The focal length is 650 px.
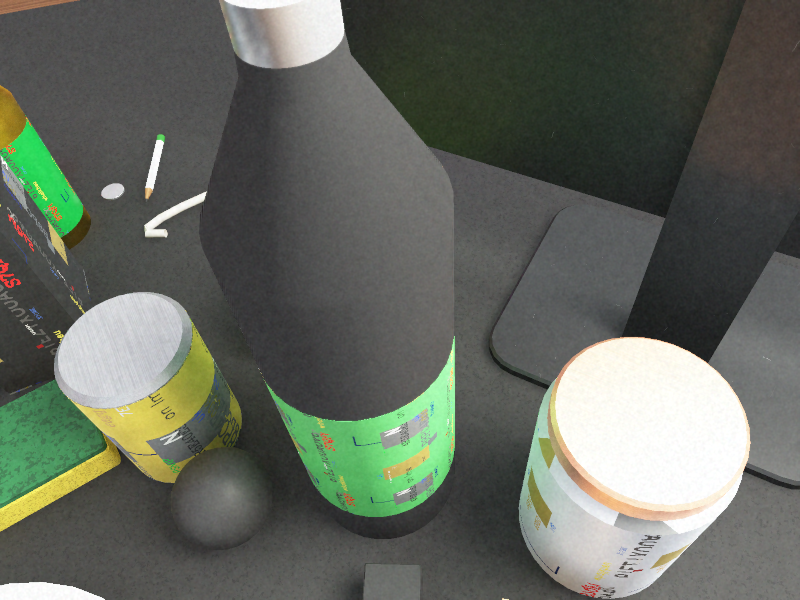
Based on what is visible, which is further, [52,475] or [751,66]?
[52,475]

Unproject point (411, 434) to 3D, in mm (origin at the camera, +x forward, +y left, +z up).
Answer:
(283, -5, -59)

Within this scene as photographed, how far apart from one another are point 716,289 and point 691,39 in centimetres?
14.1

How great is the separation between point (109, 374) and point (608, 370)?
0.247 m

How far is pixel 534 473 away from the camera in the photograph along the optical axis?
0.309 meters

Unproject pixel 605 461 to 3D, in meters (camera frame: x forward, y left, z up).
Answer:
(0.260, -0.083, -0.065)

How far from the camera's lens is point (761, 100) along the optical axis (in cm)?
27.7

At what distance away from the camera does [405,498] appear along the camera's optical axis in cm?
33.6

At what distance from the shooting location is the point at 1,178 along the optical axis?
410 mm

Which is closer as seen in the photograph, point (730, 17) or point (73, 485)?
point (730, 17)

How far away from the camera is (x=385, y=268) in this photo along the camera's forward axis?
0.643ft

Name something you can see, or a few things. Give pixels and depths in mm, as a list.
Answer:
- coin (112,191): 580 mm
- pencil (154,166): 590 mm

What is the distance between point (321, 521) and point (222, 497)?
0.070 m

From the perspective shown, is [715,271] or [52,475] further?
[52,475]

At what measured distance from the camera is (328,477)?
317mm

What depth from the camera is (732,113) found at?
11.30 inches

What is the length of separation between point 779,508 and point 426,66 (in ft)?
1.090

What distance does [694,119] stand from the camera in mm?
327
